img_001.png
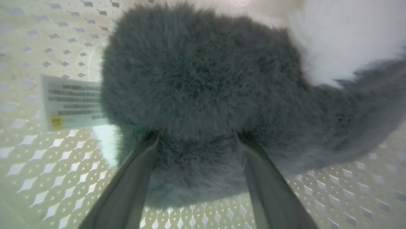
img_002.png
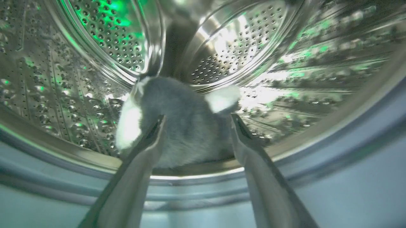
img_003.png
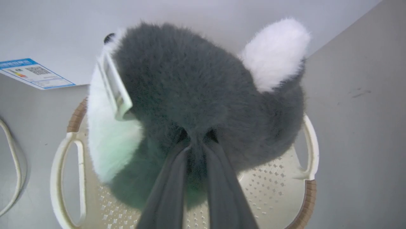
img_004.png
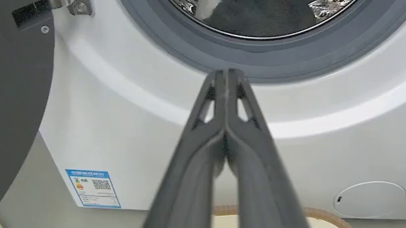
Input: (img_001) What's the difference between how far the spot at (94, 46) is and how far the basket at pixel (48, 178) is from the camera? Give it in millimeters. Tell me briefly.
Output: Around 58 mm deeper.
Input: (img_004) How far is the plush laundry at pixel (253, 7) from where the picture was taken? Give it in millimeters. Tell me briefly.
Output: Close to 461 mm.
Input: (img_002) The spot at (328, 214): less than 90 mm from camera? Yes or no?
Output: no
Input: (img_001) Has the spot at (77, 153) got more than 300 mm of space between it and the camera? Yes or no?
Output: no
